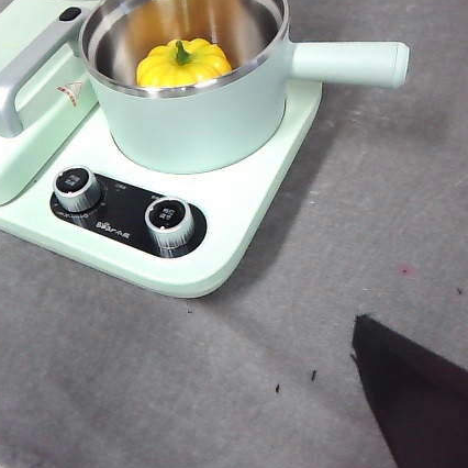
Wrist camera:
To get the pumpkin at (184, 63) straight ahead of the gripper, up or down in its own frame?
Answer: Up
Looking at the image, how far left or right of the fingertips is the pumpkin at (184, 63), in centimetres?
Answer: 1.1 centimetres right
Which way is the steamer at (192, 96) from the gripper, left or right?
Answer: Right
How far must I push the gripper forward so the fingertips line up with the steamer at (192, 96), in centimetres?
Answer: 23.5 centimetres
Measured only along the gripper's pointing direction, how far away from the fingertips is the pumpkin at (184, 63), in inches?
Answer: 12.0 inches
